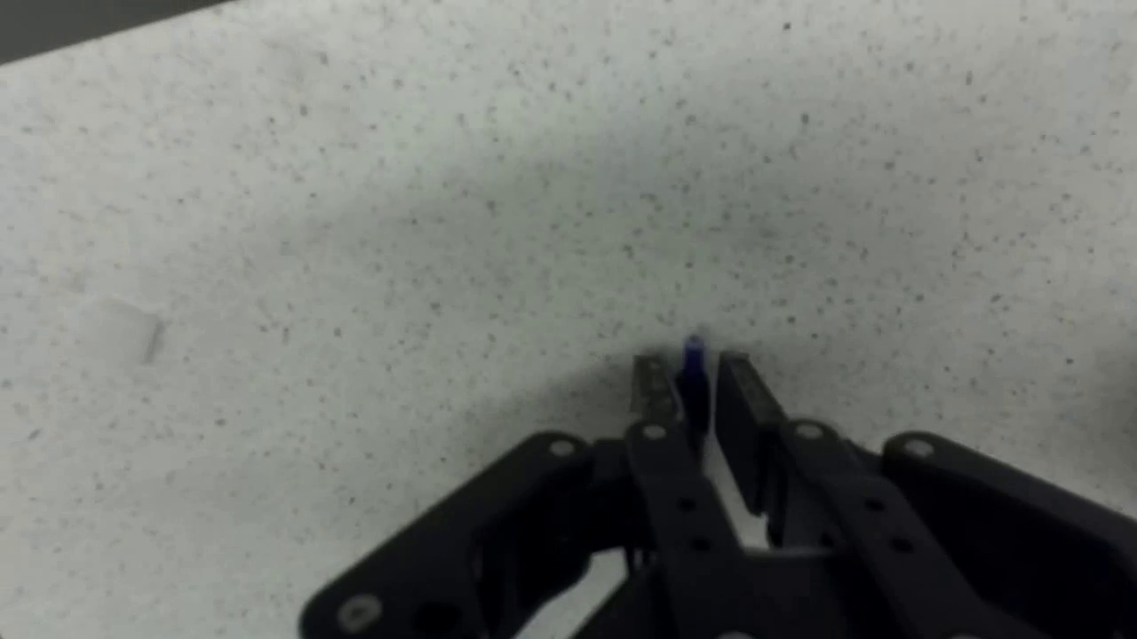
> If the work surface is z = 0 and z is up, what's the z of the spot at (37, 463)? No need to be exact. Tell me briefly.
It's 0 mm up.
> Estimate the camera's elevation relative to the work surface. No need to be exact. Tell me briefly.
The camera is at 158 mm.
